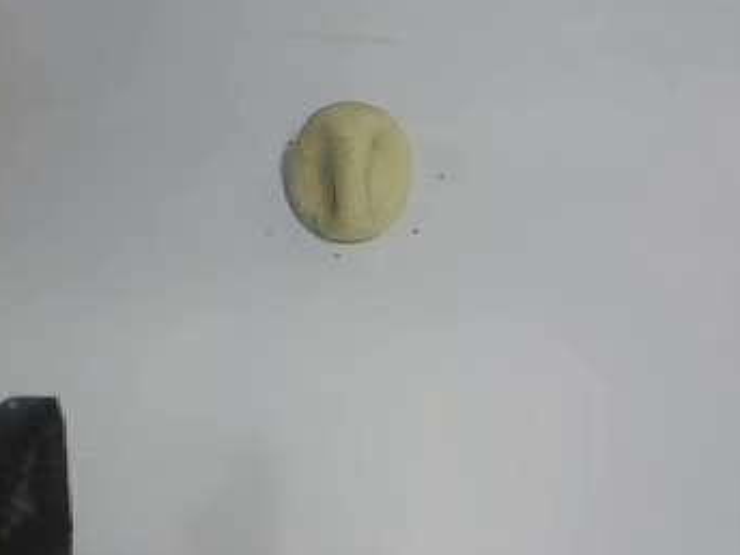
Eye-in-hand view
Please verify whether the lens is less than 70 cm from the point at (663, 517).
Yes.
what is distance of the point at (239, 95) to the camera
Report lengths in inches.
The depth is 21.8 in.
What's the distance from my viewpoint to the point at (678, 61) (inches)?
Roughly 22.3 in from the viewpoint.
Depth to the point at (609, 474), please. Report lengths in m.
Roughly 0.419 m.
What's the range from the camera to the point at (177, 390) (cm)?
44.6 cm.
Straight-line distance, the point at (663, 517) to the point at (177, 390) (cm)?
Roughly 19.2 cm in a straight line.
